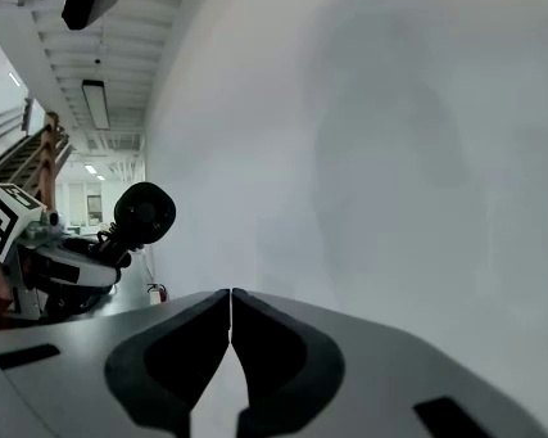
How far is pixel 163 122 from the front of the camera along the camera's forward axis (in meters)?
1.15

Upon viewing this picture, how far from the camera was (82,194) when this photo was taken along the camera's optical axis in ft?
12.11

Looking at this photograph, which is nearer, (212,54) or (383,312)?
(383,312)

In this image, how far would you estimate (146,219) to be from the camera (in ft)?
0.64

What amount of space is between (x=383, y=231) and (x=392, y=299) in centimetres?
8.4

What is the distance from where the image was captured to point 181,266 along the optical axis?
0.98 m

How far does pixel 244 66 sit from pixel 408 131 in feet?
1.31

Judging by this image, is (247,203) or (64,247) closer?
(64,247)

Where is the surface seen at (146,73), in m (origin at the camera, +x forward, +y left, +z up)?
(1.424, 1.306, 1.545)

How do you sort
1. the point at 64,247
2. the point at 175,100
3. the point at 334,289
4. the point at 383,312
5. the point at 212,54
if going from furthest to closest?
the point at 175,100
the point at 212,54
the point at 334,289
the point at 383,312
the point at 64,247

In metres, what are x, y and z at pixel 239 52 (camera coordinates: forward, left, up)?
(0.385, 0.072, 0.428)

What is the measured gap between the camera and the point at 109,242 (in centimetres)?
18.9

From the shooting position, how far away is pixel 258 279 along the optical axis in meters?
0.44

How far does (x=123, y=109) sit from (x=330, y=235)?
3.22 m

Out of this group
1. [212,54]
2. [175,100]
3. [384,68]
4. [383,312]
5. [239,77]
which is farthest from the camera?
[175,100]

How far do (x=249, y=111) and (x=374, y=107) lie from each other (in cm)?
27.7

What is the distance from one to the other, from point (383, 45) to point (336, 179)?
0.18 meters

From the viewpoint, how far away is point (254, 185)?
41.4cm

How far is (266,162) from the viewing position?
374 millimetres

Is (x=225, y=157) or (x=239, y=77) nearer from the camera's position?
(x=239, y=77)

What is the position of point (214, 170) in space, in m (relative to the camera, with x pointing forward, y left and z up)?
(0.558, 0.179, 0.149)

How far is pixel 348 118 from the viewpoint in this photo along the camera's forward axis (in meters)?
0.24

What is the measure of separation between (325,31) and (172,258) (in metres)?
1.32
